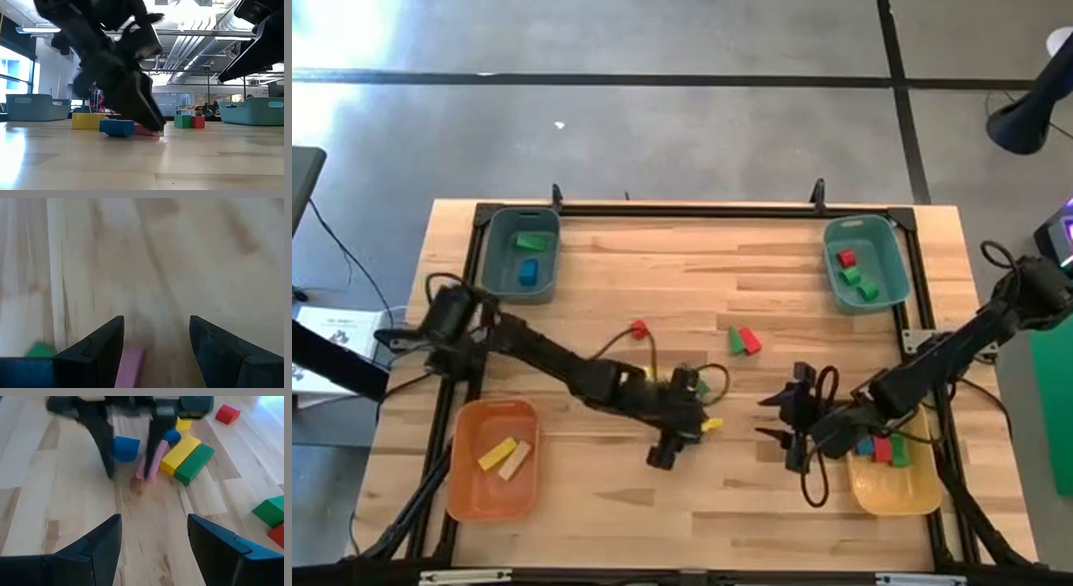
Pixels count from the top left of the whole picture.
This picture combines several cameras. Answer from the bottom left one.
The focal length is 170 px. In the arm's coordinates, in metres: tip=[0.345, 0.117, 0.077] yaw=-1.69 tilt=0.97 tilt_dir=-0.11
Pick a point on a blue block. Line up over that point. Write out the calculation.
Blue block: at (125, 447)
Where the gripper would land: (151, 556)
Error right in the image: about -0.032 m
Error up in the image: about 0.143 m
Image right, in the arm's axes = (cos(yaw), sin(yaw)) = (cos(-1.69), sin(-1.69)) = (-0.119, -0.993)
Image up, in the arm's axes = (-sin(yaw), cos(yaw)) = (0.993, -0.119)
Move = error right * image right + error up * image up = -0.032 * (-0.119, -0.993) + 0.143 * (0.993, -0.119) = (0.146, 0.015) m
Goal = tip + move = (0.345, 0.117) + (0.146, 0.015) = (0.491, 0.132) m
Length of the move = sqrt(0.146^2 + 0.015^2) = 0.147 m
Already lined up (within 0.02 m)? 0.147 >= 0.02, so no
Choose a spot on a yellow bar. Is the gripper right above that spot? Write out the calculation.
Yellow bar: at (180, 453)
Where the gripper would land: (151, 556)
Error right in the image: about 0.047 m
Error up in the image: about 0.142 m
Image right, in the arm's axes = (cos(yaw), sin(yaw)) = (cos(-1.69), sin(-1.69)) = (-0.119, -0.993)
Image up, in the arm's axes = (-sin(yaw), cos(yaw)) = (0.993, -0.119)
Move = error right * image right + error up * image up = 0.047 * (-0.119, -0.993) + 0.142 * (0.993, -0.119) = (0.135, -0.064) m
Goal = tip + move = (0.345, 0.117) + (0.135, -0.064) = (0.480, 0.053) m
Length of the move = sqrt(0.135^2 + (-0.064)^2) = 0.149 m
Lined up (within 0.02 m)? 0.149 >= 0.02, so no
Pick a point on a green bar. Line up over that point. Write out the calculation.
Green bar: at (194, 463)
Where the gripper would land: (151, 556)
Error right in the image: about 0.064 m
Error up in the image: about 0.121 m
Image right, in the arm's axes = (cos(yaw), sin(yaw)) = (cos(-1.69), sin(-1.69)) = (-0.119, -0.993)
Image up, in the arm's axes = (-sin(yaw), cos(yaw)) = (0.993, -0.119)
Move = error right * image right + error up * image up = 0.064 * (-0.119, -0.993) + 0.121 * (0.993, -0.119) = (0.113, -0.078) m
Goal = tip + move = (0.345, 0.117) + (0.113, -0.078) = (0.458, 0.039) m
Length of the move = sqrt(0.113^2 + (-0.078)^2) = 0.137 m
Already lined up (within 0.02 m)? 0.137 >= 0.02, so no
